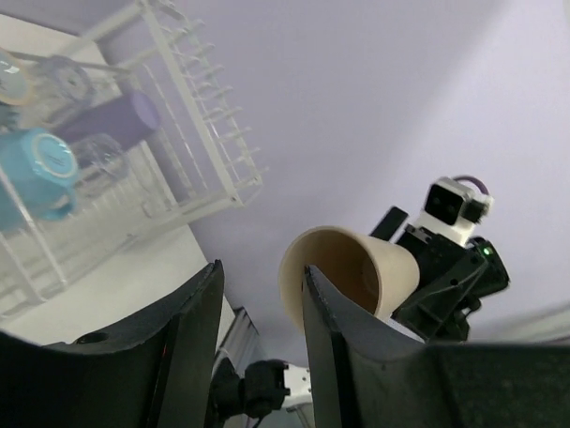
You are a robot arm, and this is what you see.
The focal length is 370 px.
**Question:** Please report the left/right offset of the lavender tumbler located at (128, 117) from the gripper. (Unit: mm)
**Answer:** Maybe 198 mm left.

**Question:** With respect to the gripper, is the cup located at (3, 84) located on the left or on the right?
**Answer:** Left, I think.

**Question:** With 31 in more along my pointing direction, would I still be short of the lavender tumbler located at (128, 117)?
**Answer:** No.

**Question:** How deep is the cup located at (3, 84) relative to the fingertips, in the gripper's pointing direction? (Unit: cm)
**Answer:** Close to 24.9 cm.

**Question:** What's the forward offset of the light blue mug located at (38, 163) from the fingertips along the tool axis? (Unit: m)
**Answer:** That'd be 0.174 m.

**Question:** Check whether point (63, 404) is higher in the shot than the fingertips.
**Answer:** No.

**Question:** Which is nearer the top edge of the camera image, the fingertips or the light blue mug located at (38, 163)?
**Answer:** The light blue mug located at (38, 163) is closer to the top edge than the fingertips.

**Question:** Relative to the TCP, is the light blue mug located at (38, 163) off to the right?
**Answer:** No.

